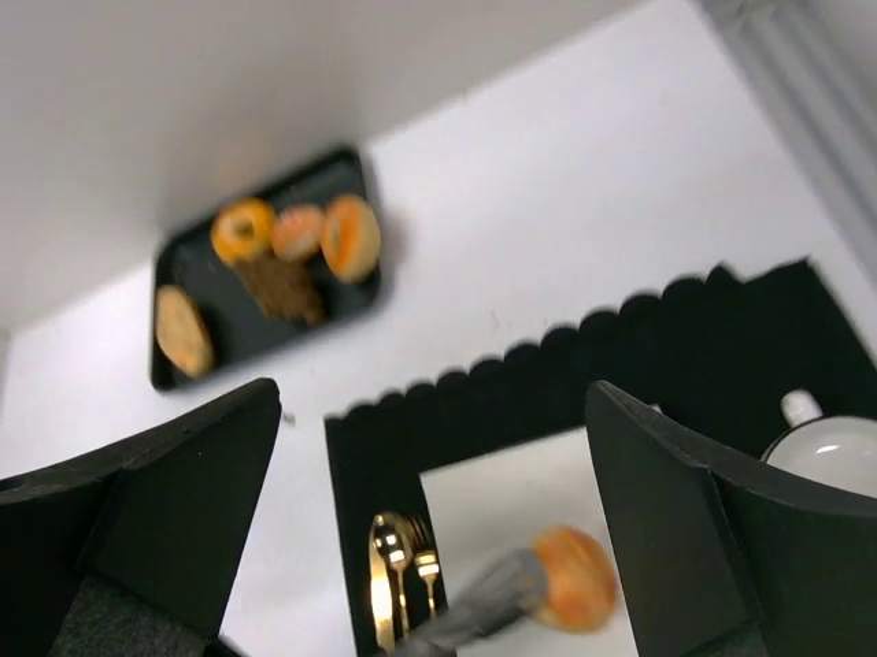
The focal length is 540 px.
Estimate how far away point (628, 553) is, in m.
0.114
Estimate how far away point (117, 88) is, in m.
0.542
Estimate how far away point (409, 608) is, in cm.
46.4
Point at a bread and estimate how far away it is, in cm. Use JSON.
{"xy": [580, 602], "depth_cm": 33.5}
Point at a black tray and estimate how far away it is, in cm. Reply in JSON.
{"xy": [187, 263], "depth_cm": 75.5}
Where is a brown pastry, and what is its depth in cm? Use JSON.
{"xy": [278, 284], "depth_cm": 59.1}
